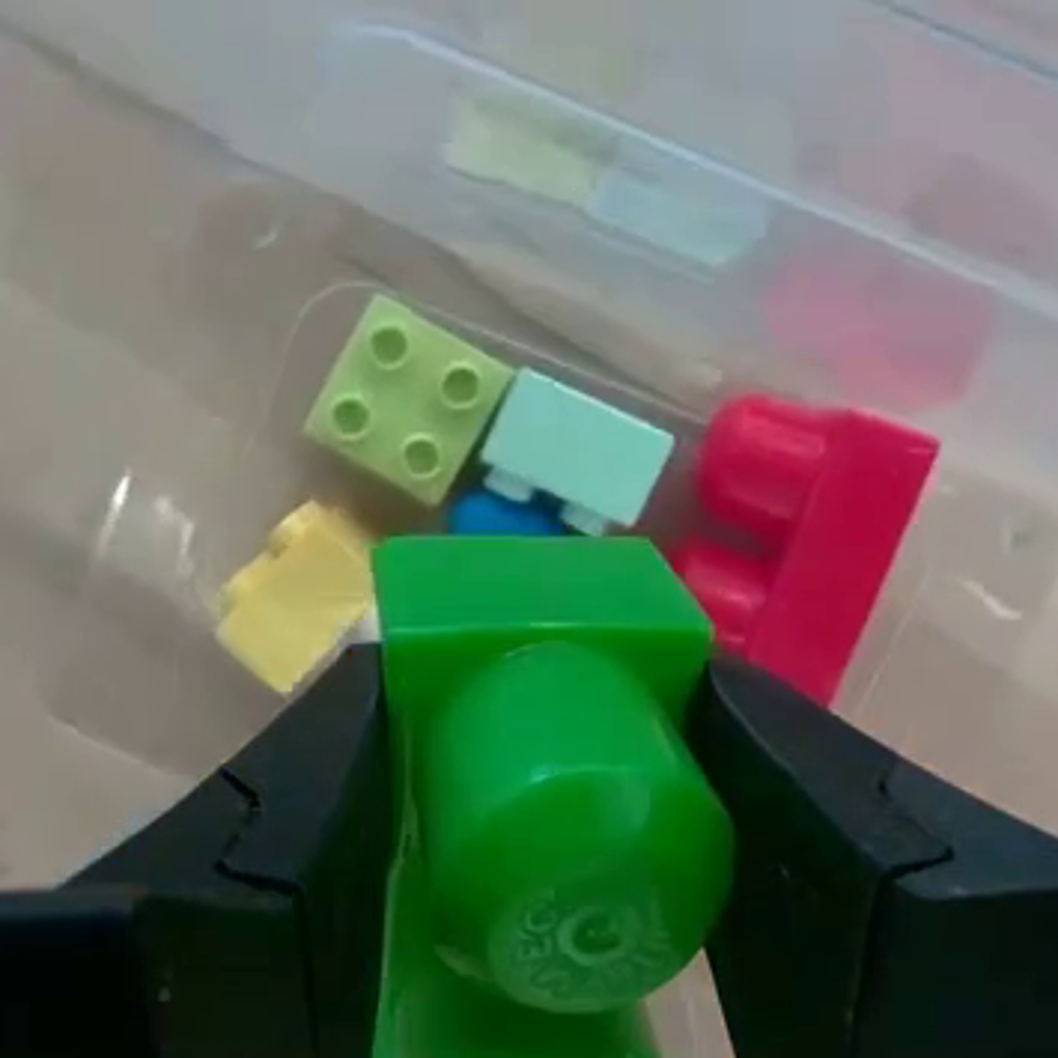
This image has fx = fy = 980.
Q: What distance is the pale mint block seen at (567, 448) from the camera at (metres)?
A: 0.186 metres
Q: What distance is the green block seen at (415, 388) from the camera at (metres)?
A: 0.193 metres
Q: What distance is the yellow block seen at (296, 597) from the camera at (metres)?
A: 0.193 metres
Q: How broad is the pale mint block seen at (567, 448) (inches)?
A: 0.8 inches
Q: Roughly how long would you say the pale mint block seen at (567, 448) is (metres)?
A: 0.032 metres
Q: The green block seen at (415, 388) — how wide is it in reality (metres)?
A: 0.033 metres
